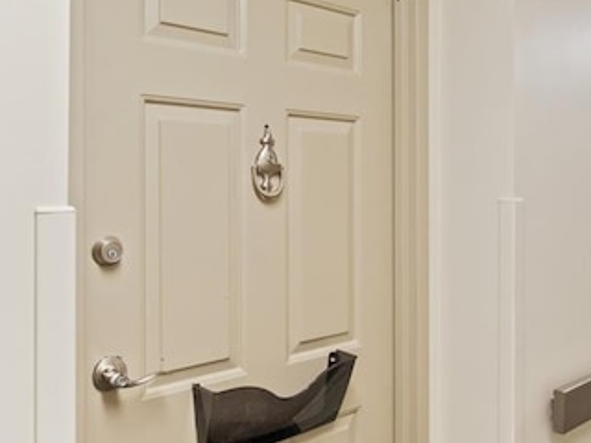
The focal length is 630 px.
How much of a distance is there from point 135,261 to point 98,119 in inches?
13.0

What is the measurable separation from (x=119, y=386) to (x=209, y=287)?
0.31 meters

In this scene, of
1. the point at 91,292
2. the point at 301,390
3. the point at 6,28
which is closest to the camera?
the point at 6,28

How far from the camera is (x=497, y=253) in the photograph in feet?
6.13

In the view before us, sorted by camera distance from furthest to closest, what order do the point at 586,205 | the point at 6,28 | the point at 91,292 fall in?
the point at 586,205, the point at 91,292, the point at 6,28

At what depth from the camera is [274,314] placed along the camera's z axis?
1.74 m

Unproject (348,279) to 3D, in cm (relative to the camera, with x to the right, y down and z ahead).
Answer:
(16, 17, 189)

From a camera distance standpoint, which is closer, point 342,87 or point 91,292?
point 91,292

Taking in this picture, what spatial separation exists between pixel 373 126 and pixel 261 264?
1.88ft

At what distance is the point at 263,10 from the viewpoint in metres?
1.67

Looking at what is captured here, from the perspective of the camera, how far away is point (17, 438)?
125 cm

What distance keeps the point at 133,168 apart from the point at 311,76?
0.58 metres

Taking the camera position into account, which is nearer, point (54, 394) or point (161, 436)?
point (54, 394)

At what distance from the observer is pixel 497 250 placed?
1868mm

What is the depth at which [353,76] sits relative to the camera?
1.87 meters

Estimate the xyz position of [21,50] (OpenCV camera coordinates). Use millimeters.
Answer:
(-508, -322, 1246)

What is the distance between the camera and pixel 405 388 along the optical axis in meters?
1.99

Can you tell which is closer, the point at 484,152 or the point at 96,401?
the point at 96,401

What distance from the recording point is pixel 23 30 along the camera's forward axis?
125 cm

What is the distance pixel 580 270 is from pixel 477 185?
54cm

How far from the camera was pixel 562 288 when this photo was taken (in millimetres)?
2024

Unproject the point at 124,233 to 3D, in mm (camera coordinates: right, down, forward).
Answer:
(-381, 26, 1488)

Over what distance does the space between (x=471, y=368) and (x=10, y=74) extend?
4.90 ft
